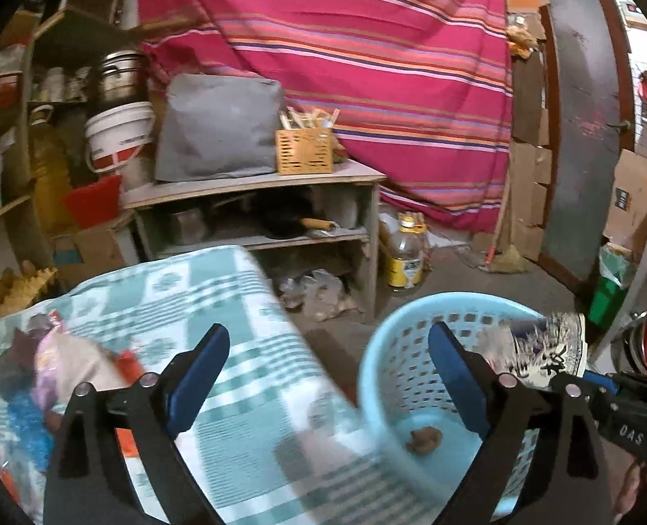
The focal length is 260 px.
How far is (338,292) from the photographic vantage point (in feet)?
3.218

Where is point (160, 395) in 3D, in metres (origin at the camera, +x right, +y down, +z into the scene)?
(-0.050, 0.041, 0.063)

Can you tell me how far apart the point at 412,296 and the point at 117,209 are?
1.192 meters

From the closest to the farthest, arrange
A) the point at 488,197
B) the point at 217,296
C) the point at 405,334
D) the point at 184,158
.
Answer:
1. the point at 405,334
2. the point at 217,296
3. the point at 184,158
4. the point at 488,197

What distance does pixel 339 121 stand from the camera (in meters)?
0.932

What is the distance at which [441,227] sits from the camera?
1377 mm

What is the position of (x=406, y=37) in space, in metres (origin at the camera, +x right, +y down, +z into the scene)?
(0.367, -0.998, 0.808)

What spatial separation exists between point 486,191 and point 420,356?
1.326 m

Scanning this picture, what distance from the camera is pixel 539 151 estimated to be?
1045 millimetres

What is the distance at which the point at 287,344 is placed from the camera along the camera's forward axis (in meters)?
0.256

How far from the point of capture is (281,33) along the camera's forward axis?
721mm

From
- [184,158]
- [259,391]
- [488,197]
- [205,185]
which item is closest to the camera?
[259,391]

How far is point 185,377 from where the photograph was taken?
7.1cm

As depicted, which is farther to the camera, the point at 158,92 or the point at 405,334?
the point at 158,92

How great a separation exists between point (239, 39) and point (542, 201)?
5.729ft

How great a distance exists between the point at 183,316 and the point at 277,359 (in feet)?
0.487

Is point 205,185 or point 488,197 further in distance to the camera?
point 488,197

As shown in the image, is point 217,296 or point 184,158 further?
point 184,158

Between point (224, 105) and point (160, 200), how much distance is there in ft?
1.093

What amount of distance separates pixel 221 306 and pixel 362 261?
664 millimetres

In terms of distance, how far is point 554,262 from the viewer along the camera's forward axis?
1127mm

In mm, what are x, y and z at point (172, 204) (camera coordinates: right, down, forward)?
(-517, -195, 782)

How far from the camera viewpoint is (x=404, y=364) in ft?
0.978
